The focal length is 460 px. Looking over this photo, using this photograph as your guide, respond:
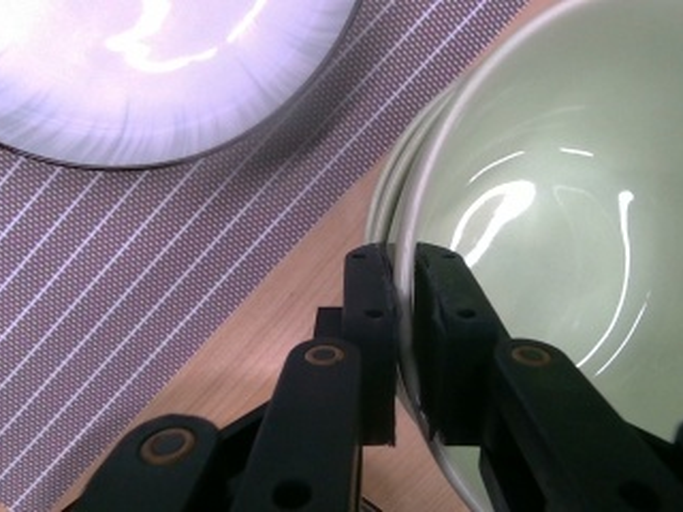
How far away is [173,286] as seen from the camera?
0.644 ft

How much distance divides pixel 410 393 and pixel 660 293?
13.9 centimetres

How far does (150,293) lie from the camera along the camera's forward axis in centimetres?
19.6

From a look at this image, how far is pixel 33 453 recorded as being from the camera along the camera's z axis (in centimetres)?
20.8

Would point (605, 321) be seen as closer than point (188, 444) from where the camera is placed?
No

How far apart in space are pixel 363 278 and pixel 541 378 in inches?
1.55

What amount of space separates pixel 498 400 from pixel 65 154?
0.155m

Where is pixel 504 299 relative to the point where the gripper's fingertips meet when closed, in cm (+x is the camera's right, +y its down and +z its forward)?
(5.3, 1.0, 7.1)

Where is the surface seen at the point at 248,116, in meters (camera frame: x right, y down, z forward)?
(-0.032, -0.048, 0.161)

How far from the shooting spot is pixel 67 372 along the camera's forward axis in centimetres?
20.2

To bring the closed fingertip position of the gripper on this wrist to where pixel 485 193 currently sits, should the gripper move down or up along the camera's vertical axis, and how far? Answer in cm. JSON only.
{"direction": "up", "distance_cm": 3.2}

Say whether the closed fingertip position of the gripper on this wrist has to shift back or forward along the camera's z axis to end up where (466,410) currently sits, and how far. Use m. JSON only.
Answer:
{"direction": "back", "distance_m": 0.034}

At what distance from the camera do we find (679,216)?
0.540 feet

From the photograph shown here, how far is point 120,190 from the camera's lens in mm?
188

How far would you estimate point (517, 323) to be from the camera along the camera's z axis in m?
0.185

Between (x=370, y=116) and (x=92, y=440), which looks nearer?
(x=370, y=116)

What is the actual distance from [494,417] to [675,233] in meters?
0.142

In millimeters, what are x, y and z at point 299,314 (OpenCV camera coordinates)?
(-18, 25, 200)

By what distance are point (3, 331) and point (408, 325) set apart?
0.190m

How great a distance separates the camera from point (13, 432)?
0.206 metres

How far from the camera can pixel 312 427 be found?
0.058 meters

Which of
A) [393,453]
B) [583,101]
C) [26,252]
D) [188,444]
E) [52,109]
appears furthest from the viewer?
[393,453]

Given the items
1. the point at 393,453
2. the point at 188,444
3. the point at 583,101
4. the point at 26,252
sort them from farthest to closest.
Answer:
the point at 393,453 → the point at 26,252 → the point at 583,101 → the point at 188,444

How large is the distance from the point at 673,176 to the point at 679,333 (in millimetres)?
59

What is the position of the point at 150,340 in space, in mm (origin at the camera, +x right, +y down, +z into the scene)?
(-82, 36, 200)

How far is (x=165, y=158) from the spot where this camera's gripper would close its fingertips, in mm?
93
